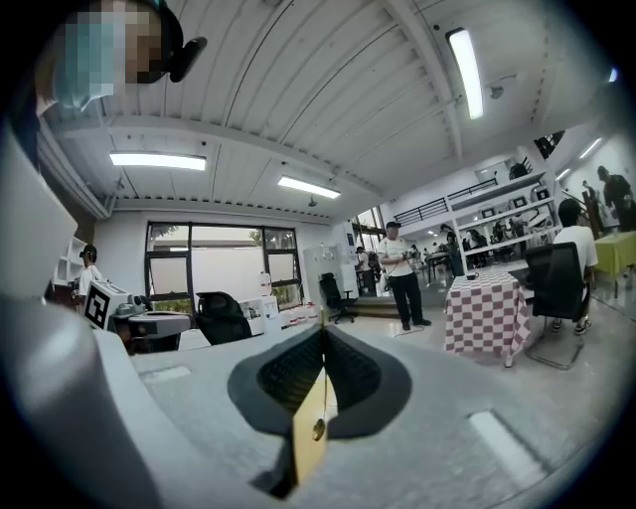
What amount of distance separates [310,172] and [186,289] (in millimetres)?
3509

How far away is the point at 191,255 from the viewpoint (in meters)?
2.738

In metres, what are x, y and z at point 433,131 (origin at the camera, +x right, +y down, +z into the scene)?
(1.828, -1.941, 1.690)

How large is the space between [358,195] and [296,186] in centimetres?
200.3

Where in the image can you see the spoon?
(319, 428)

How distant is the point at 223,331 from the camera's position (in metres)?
0.807

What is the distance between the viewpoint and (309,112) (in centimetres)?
139.9

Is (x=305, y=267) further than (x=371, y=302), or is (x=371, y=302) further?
(x=305, y=267)

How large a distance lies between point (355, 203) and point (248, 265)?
131.76 inches

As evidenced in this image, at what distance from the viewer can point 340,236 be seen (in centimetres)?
533.6

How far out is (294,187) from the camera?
228.2cm

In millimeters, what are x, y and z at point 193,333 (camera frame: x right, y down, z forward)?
(-2371, 1526, 2099)

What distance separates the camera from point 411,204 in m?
6.042

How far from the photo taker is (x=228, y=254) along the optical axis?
3.325m

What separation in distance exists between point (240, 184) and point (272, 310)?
2.608 m

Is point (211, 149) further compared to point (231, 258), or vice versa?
point (231, 258)

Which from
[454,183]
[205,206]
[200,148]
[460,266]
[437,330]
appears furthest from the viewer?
[454,183]

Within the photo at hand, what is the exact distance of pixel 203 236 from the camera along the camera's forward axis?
302.2cm
